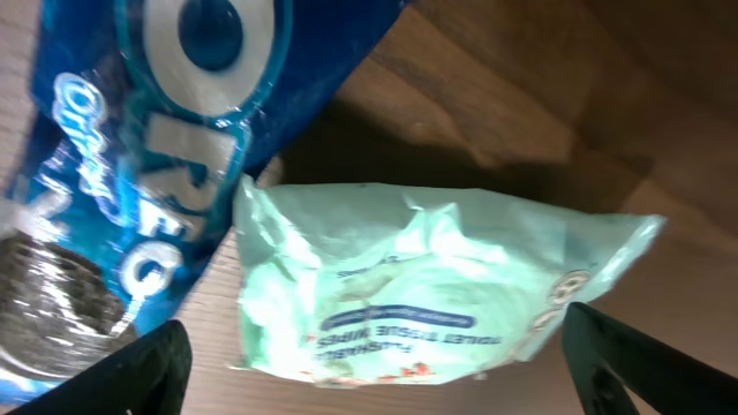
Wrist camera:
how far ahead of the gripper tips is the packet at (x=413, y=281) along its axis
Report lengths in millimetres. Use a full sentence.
Projected onto the approach axis, the distance from the fingertips to the packet at (x=413, y=281) comes to 19 mm.

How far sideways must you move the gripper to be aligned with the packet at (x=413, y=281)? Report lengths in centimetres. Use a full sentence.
The arm's lateral step to align the jaws with the packet at (x=413, y=281) is 1.4 cm to the right.

